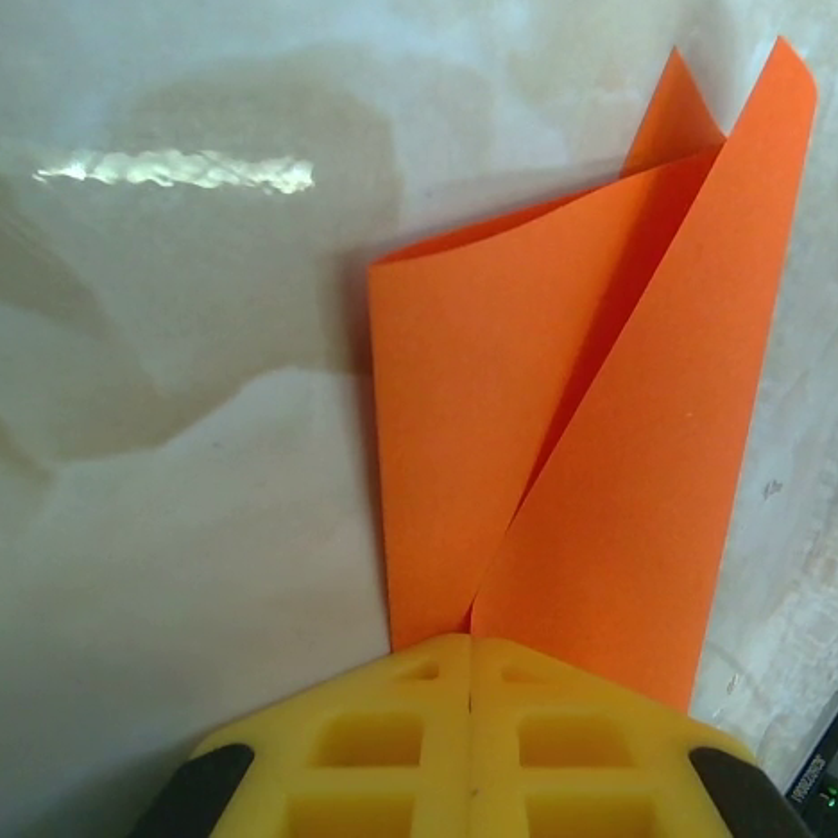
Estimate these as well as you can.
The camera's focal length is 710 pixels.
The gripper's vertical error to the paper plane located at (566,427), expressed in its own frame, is 29 millimetres up.
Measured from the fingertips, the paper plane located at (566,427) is 35 millimetres away.
